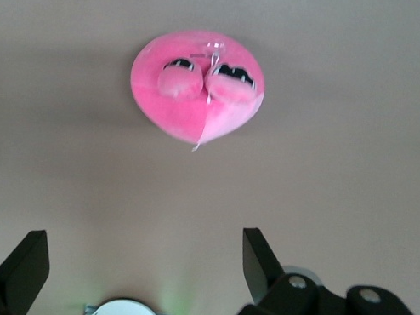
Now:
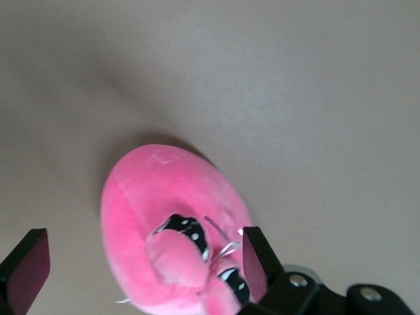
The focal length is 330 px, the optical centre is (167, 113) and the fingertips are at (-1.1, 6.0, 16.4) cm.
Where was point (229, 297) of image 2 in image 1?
[223, 79]
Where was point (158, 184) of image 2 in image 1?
[151, 62]
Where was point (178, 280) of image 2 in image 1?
[179, 89]
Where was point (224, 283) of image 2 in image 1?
[217, 75]
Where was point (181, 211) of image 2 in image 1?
[171, 60]
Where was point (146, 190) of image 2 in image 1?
[146, 71]
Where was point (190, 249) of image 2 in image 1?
[177, 69]
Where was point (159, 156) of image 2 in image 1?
[145, 50]
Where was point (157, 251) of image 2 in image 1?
[160, 85]
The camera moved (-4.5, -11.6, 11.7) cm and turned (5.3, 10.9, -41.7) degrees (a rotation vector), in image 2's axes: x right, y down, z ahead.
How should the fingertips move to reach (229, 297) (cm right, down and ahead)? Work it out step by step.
Match in image 1: (223, 79)
Lens distortion: small
With the camera's turn undone = (223, 79) rotated by (-5.3, -10.9, 41.7) degrees = (163, 131)
Shift in y = 131 - 297 = -166 px
Pixels from centre = 131 - 113 = 18 px
Depth = (focal length * move down - pixels from centre * move ahead) / shift = (330 * (-11.6) - 18 * 11.7) / (-166) = (-3828 - 210.6) / (-166) = -4038.6 / (-166) = 24.3 cm
Right of the camera ~ 4.6 cm
Down from the camera ~ 13.7 cm
From the fingertips = (right, down, depth) - fingertips = (4.6, 13.7, 24.3) - (-1.1, 6.0, 16.4) = (5.7, 7.7, 7.9) cm
Between the fingers? no
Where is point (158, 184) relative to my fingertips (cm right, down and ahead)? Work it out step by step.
Match in image 1: (151, 62)
Lens distortion: small
With the camera's turn undone = (151, 62) rotated by (-5.3, -10.9, 41.7) degrees = (121, 70)
Shift in y = 70 - 184 = -114 px
Pixels from centre = 70 - 113 = -43 px
Depth = (focal length * move down - pixels from centre * move ahead) / shift = (330 * (-11.6) - (-43) * 11.7) / (-114) = (-3828 - (-503.1)) / (-114) = -3324.9 / (-114) = 29.2 cm
Right of the camera = (x - centre x) * depth / focal length = (158 - 167) * 29.2 / 330 = -0.8 cm
Down from the camera = (y - centre y) * depth / focal length = (184 - 113) * 29.2 / 330 = 6.3 cm
From the fingertips = (right, down, depth) - fingertips = (-0.8, 6.3, 29.2) - (-1.1, 6.0, 16.4) = (0.3, 0.3, 12.8) cm
Between the fingers? no
